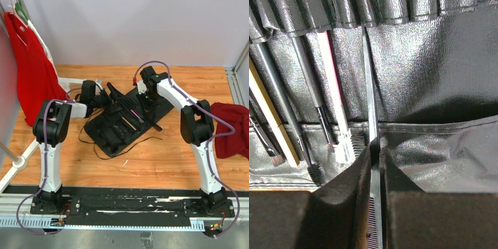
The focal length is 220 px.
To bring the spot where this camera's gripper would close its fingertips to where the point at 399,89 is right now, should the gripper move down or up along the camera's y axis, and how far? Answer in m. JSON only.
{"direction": "up", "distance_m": 0.039}

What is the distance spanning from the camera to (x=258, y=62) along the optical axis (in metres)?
0.15

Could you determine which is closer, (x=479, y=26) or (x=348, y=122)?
(x=479, y=26)

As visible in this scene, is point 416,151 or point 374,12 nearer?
point 374,12

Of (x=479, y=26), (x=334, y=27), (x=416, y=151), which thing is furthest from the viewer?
(x=416, y=151)

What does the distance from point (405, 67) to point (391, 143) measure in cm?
5.5

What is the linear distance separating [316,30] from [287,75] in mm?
43

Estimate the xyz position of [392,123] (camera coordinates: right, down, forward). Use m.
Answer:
(0.013, -0.001, 0.147)

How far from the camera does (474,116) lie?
5.15 inches

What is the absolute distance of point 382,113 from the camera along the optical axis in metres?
0.14

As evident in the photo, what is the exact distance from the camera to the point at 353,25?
113mm

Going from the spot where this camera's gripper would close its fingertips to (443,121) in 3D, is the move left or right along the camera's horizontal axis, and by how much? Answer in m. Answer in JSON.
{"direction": "right", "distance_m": 0.041}

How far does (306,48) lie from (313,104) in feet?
0.12

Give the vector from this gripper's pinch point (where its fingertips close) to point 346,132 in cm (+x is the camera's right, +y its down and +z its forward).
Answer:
(-2.2, -1.3, 0.8)

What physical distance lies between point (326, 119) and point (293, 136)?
0.04m

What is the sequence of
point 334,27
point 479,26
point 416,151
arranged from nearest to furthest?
point 479,26
point 334,27
point 416,151

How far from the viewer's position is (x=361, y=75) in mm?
134

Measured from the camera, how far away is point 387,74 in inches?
5.08

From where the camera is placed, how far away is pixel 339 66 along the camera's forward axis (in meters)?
0.13

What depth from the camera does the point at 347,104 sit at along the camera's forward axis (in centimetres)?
14.9

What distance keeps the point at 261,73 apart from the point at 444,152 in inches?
5.38

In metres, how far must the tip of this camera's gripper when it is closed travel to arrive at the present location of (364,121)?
0.02

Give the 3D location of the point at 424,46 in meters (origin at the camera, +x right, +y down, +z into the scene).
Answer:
(0.027, -0.040, 0.114)

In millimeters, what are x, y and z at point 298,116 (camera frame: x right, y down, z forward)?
(-56, -6, 172)

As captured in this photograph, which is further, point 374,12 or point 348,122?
point 348,122

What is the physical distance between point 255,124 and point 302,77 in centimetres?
6.2

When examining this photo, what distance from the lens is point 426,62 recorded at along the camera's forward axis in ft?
0.39
